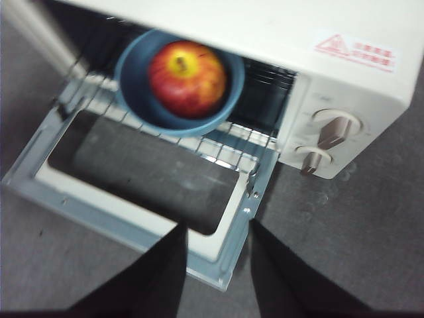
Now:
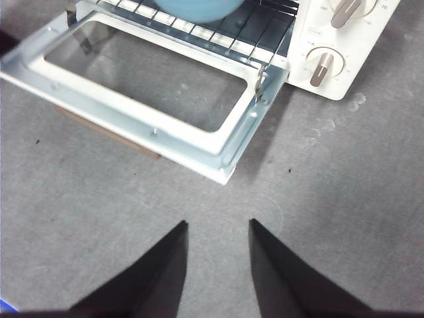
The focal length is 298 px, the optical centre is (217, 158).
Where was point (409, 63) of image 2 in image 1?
[397, 124]
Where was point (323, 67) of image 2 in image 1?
[312, 168]
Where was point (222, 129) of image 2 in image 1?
[218, 231]
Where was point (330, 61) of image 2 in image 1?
[319, 160]
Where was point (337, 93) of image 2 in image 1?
[327, 174]
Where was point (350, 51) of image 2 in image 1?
[338, 153]
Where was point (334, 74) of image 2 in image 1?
[323, 164]
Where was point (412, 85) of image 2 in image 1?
[401, 148]
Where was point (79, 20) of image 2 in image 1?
[69, 109]
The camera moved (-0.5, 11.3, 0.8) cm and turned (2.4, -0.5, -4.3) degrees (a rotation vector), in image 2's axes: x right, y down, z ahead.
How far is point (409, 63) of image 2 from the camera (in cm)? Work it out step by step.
Same point in image 1: (397, 124)
Lens distortion: small
Without the rotation = (397, 124) rotated by (-2.4, 0.5, 4.3) degrees = (402, 150)
Shift in y = 150 − 63 = 87 px
Pixels from centre = 150 − 158 = -8 px
Depth = (focal length × move down − pixels from centre × move ahead) / shift = (298 × 11.3 − (-8) × 0.8) / 87 = (3367.4 − (-6.4)) / 87 = 3373.8 / 87 = 38.8 cm
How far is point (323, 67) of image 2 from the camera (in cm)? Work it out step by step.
Same point in image 1: (312, 168)
Lens distortion: small
Without the rotation = (312, 168) rotated by (-2.4, 0.5, 4.3) degrees = (314, 188)
Shift in y = 188 − 67 = 121 px
Pixels from centre = 188 − 158 = 30 px
Depth = (focal length × move down − pixels from centre × move ahead) / shift = (298 × 11.3 − 30 × 0.8) / 121 = (3367.4 − 24) / 121 = 3343.4 / 121 = 27.6 cm
